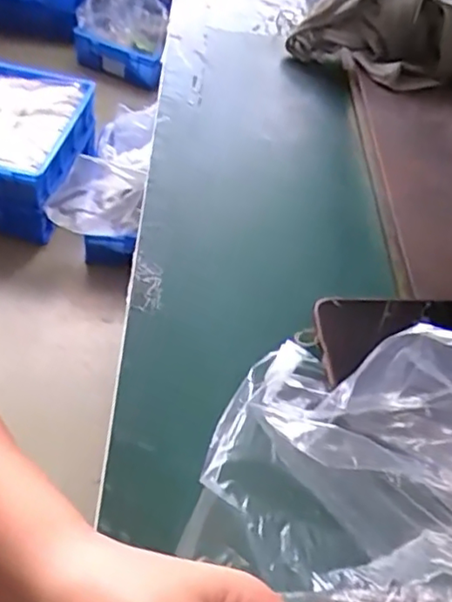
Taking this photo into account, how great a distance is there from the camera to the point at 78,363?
4.160 feet

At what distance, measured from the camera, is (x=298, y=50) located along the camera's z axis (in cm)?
68.2

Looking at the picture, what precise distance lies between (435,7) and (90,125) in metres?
1.249

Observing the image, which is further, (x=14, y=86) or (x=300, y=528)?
(x=14, y=86)

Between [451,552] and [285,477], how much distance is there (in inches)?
3.42

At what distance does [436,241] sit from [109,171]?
1.056 meters

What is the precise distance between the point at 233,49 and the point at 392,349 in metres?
0.482

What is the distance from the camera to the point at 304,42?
0.668 m

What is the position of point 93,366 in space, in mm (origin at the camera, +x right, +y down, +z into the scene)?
(-273, 135, 1261)

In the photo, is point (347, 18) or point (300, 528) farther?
point (347, 18)

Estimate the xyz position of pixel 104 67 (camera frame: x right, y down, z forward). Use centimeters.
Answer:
(-41.4, -79.7, 209.5)

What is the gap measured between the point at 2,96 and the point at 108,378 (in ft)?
2.666

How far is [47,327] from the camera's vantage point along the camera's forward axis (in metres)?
1.336

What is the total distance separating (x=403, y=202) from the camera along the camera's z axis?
51.1 centimetres

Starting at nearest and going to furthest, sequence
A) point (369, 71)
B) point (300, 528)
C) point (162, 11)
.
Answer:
point (300, 528), point (369, 71), point (162, 11)

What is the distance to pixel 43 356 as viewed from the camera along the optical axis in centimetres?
129.1

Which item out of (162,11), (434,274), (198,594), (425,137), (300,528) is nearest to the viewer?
(198,594)

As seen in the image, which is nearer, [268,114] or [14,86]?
[268,114]

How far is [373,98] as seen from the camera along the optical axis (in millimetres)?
595

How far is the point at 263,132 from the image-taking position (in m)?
0.563

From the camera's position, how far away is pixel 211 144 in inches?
21.43

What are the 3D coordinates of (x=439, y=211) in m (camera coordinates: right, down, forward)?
(0.171, -0.072, 0.496)

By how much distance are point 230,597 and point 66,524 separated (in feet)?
0.259
